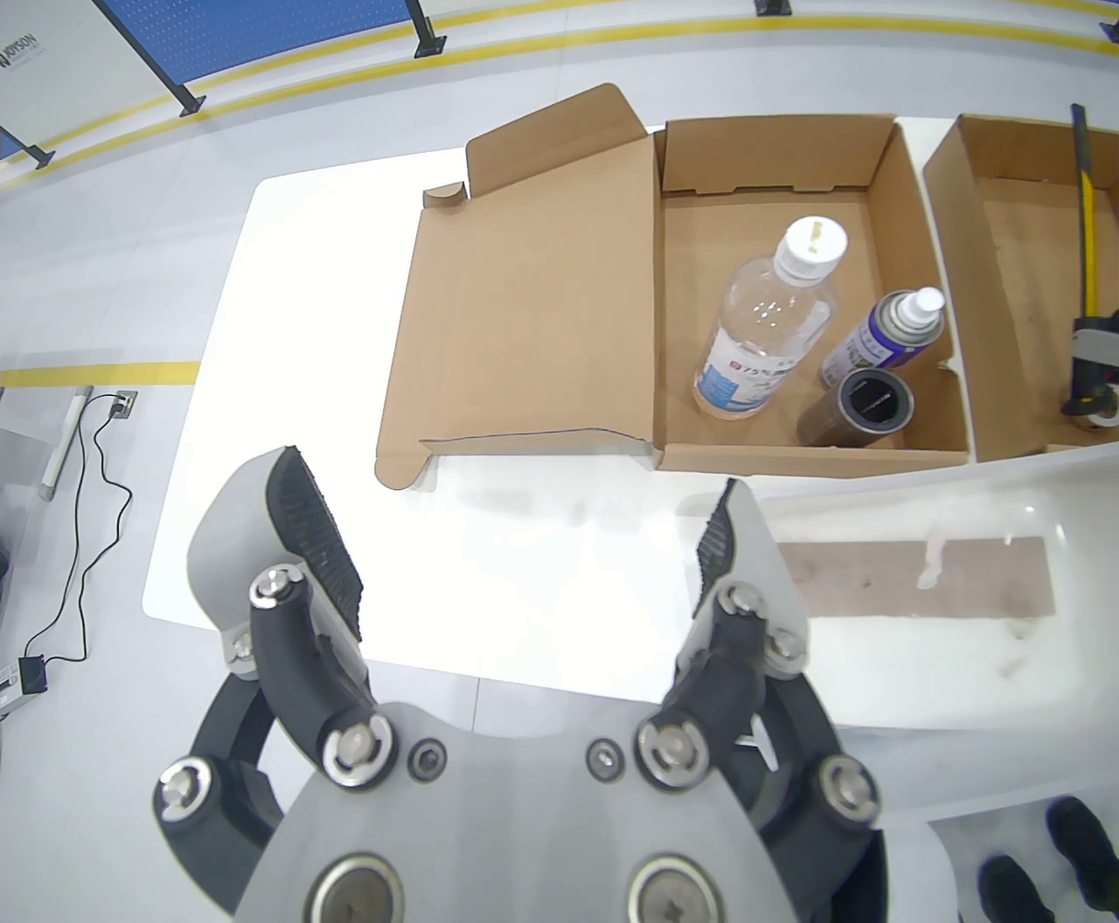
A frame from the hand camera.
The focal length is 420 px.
[request] A list sorted from nearest to farthest from the camera puts the white cap at (x=814, y=245) before the dark cylinder at (x=868, y=405). Is that order correct or wrong?
A) wrong B) correct
[reply] B
[request] After exchanging the positions of the dark cylinder at (x=868, y=405) and the white cap at (x=814, y=245), would the camera see the white cap at (x=814, y=245) as the nearer of the two?
A) yes B) no
[reply] B
